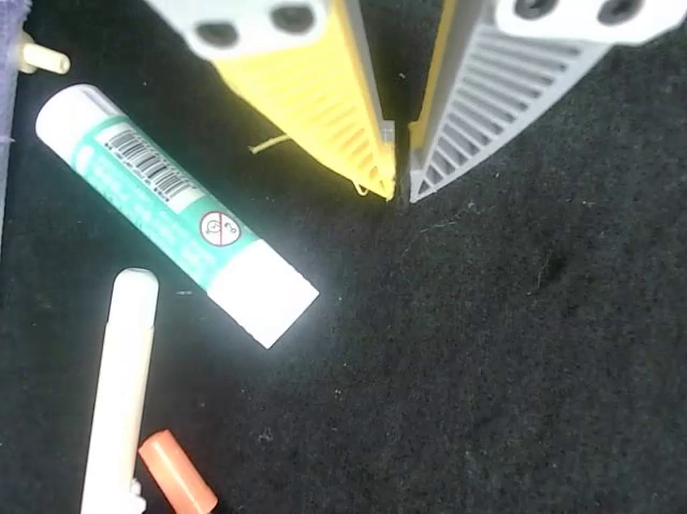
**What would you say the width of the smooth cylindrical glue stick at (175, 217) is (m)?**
From the image, the width of the smooth cylindrical glue stick at (175, 217) is estimated at 0.02 m.

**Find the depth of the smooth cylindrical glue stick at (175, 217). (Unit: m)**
In this image, the depth of the smooth cylindrical glue stick at (175, 217) is roughly 0.12 m.

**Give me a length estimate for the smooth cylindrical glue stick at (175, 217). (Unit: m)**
Taking its longest dimension, the smooth cylindrical glue stick at (175, 217) measures about 0.08 m.

